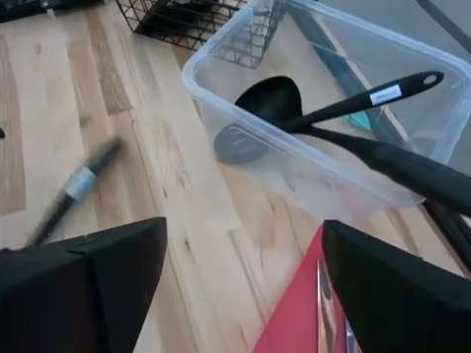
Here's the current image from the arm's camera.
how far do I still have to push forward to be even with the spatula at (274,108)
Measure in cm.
about 35.9 cm
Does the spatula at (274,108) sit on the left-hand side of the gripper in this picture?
no
